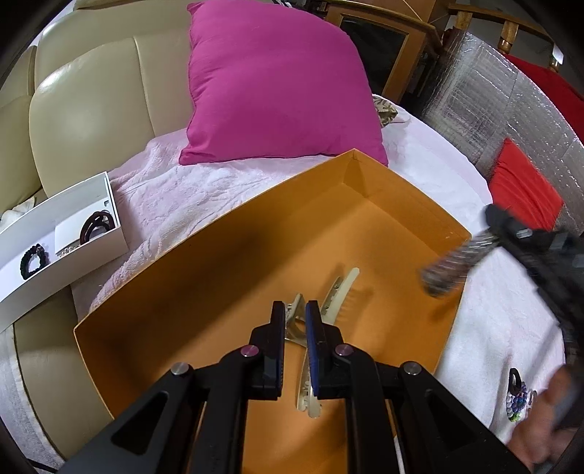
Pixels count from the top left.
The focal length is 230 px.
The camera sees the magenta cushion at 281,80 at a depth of 0.250 m.
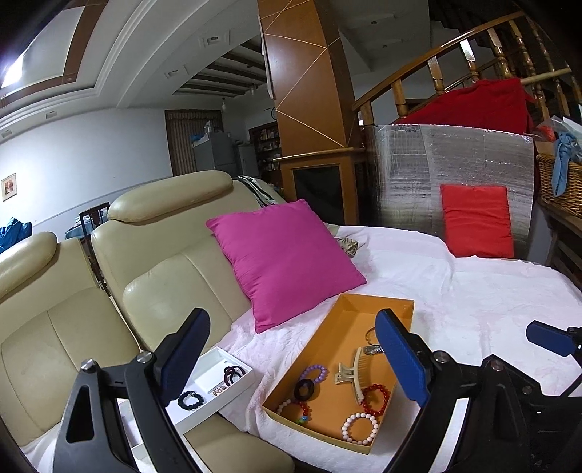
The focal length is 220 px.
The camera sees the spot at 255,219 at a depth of 0.673 m.
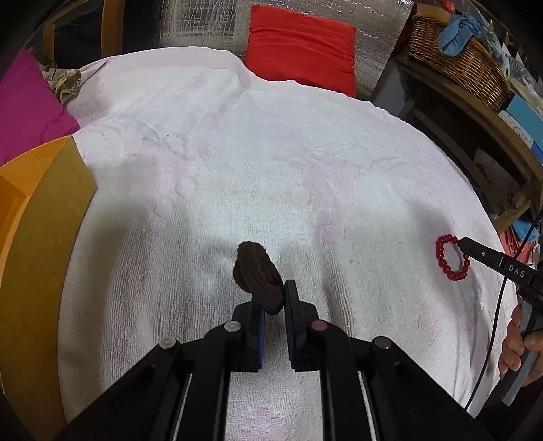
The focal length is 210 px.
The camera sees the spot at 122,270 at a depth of 0.116 m.
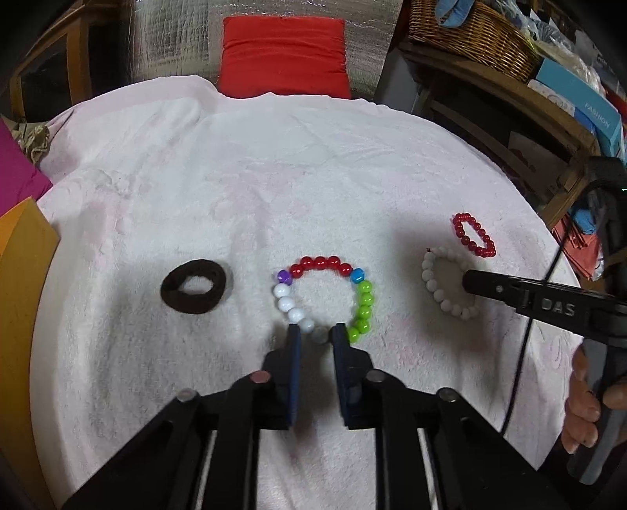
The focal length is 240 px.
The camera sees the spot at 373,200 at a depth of 0.219 m.
